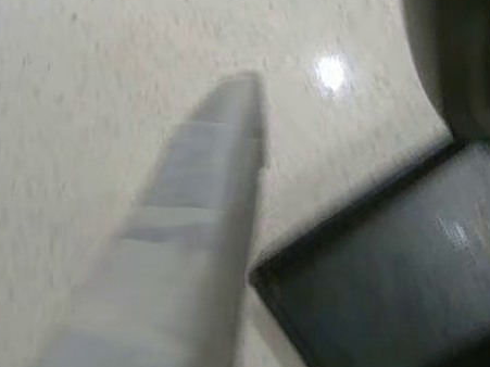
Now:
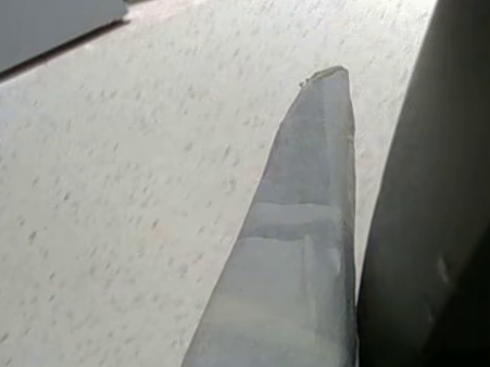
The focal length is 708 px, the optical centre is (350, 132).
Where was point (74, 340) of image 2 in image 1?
[125, 97]
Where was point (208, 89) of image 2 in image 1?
out of view
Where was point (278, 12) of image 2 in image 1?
out of view
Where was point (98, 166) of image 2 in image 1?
out of view
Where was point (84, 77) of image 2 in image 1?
out of view
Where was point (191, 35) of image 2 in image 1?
out of view
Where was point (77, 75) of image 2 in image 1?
out of view
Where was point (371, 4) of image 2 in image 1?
out of view
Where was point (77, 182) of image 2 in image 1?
out of view
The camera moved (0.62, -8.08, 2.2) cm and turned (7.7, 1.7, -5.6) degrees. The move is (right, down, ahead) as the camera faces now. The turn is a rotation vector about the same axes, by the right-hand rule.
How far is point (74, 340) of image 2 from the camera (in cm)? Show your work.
Same point in image 1: (125, 97)
Lens distortion: small
Without the rotation = (125, 97) rotated by (-7.7, -1.7, 5.6) degrees = (101, 169)
Disparity in y = 169 − 340 = -171 px
Pixels from centre = 169 − 132 = 37 px
Depth = (focal length × move down − pixels from centre × move ahead) / disparity = (708 × (-8.08) − 37 × 2.2) / (-171) = (-5720.64 − 81.4) / (-171) = -5802.04 / (-171) = 33.9 cm
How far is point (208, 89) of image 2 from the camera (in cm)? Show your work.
Same point in image 1: out of view, so can't triangulate
Depth by eye ≈ 44.5 cm
